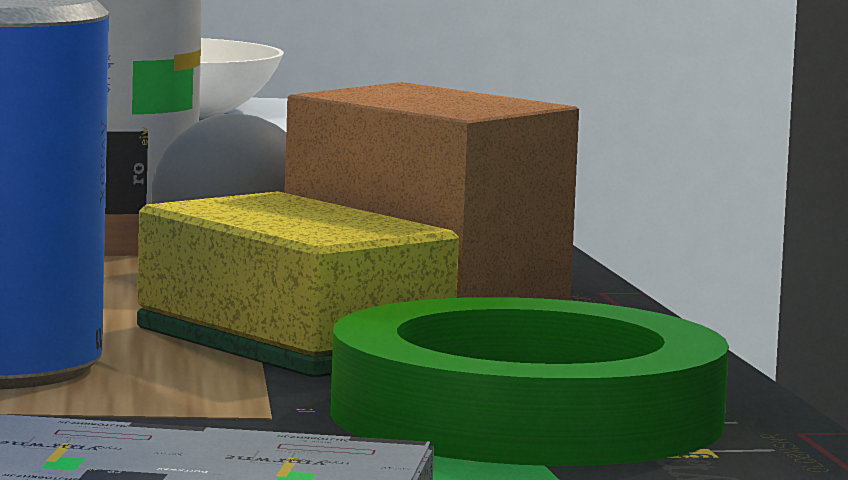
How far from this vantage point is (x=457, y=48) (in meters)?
4.280

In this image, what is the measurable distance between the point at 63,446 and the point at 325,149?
0.262 meters

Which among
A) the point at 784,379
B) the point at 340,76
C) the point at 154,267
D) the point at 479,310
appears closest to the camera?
the point at 479,310

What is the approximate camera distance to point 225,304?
977 mm

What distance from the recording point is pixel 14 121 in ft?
2.962

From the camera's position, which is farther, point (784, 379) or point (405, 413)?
point (784, 379)

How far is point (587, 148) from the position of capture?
4159 millimetres

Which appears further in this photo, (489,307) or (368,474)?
(489,307)

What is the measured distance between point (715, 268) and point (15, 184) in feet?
10.436

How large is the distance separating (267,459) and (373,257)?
18.3 cm

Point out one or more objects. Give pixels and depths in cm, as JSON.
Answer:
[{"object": "sponge", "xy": [280, 273], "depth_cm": 95.6}]

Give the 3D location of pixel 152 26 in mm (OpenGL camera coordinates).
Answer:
(-96, 75, -1126)

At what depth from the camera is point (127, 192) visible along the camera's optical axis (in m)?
1.132

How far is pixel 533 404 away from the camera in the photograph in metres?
0.852

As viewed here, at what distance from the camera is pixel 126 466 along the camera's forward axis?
2.526ft

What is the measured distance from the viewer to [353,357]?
0.881 meters

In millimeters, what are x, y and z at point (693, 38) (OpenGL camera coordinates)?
(340, 254, -4032)

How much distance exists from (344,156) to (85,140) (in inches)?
5.00
